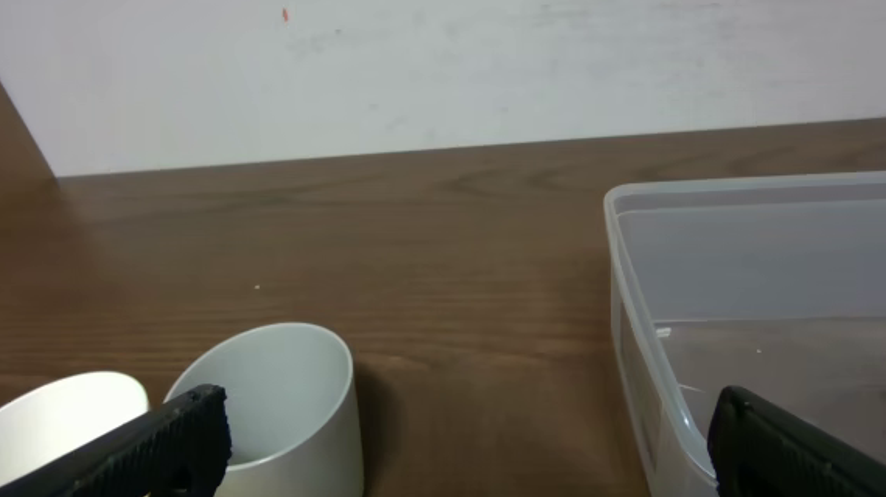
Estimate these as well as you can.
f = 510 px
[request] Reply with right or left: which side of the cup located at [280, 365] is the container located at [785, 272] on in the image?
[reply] Right.
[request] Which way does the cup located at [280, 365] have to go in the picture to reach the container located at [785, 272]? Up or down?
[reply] Up.
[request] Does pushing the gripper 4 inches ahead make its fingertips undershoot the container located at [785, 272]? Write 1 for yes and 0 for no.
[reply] 1
